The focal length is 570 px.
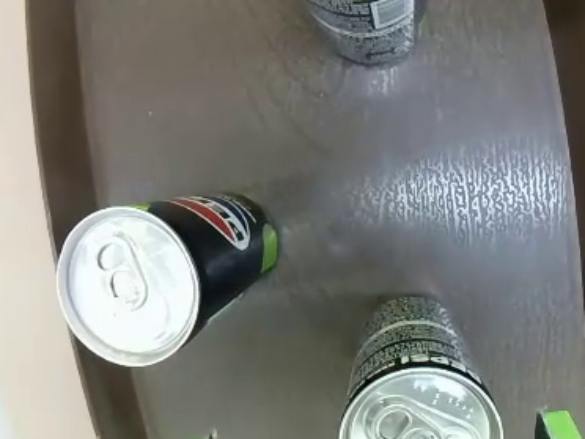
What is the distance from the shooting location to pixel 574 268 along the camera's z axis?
0.861ft

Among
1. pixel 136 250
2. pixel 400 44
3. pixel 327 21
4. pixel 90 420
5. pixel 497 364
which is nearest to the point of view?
pixel 136 250

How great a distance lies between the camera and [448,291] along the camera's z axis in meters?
0.275

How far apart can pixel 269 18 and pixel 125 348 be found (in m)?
0.180

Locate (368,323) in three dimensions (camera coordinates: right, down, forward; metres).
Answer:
(0.037, 0.051, 0.272)

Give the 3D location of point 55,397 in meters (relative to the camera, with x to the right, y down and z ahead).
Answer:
(-0.150, 0.107, 0.323)

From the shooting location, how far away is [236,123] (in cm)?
28.6

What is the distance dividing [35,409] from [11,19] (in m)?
0.243

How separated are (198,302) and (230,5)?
0.574 ft

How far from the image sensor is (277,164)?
0.933 feet

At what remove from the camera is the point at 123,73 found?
295mm

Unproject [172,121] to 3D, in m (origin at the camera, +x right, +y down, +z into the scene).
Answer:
(-0.063, -0.052, 0.292)

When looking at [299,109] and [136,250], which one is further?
[299,109]

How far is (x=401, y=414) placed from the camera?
16.5cm

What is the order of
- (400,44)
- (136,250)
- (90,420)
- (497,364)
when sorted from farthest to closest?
1. (90,420)
2. (497,364)
3. (400,44)
4. (136,250)

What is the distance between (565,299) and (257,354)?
16.5 cm

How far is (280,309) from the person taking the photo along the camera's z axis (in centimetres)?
29.1

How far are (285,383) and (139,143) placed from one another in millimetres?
150

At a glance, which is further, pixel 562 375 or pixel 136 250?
pixel 562 375

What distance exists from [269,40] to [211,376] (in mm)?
181

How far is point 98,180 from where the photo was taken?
0.303 metres

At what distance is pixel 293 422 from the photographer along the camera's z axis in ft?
0.970

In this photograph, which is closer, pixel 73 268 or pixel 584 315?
pixel 73 268
